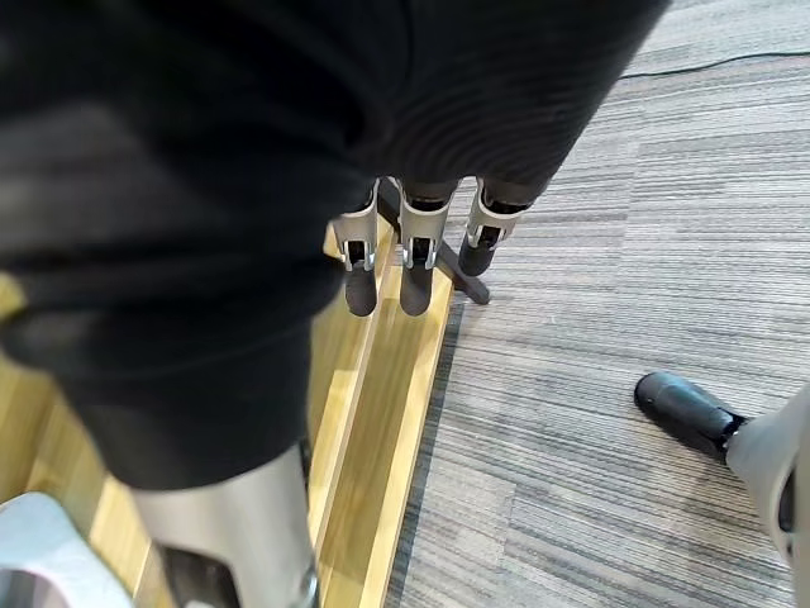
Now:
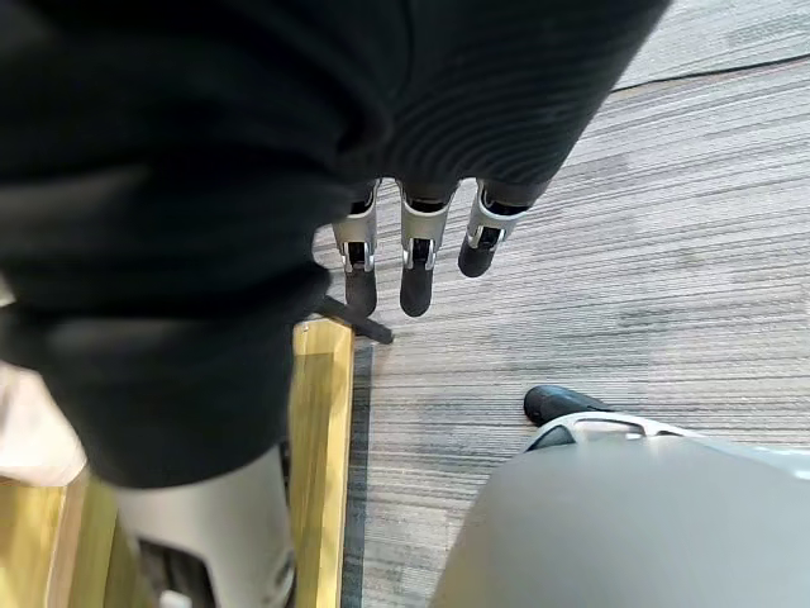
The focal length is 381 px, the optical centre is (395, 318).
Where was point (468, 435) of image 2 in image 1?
[556, 415]
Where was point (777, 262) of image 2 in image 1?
out of view
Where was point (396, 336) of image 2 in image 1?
[493, 298]
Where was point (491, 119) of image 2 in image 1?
on the gripper
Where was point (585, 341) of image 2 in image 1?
[721, 339]
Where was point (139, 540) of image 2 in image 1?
on the gripper
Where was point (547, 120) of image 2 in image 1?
on the gripper
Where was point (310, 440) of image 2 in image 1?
[391, 385]
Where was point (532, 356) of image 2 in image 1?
[650, 346]
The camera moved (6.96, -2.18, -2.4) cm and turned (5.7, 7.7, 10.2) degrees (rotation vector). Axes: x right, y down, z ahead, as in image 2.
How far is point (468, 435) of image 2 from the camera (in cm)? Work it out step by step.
Same point in image 1: (556, 415)
Lens distortion: small
Corrected for the turn = (556, 415) rotated by (-5.7, -7.7, -10.2) degrees = (519, 425)
Disparity in x = 519 - 468 = 51 px
Pixels from centre = 519 - 395 = 124 px
Depth = (focal length * move right - pixels from centre * move ahead) / disparity = (381 * 6.96 - 124 * (-2.4)) / 51 = (2651.76 - (-297.6)) / 51 = 2949.36 / 51 = 57.8 cm
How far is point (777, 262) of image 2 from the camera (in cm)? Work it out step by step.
Same point in image 1: out of view, so can't triangulate
Depth ~ 45.2 cm
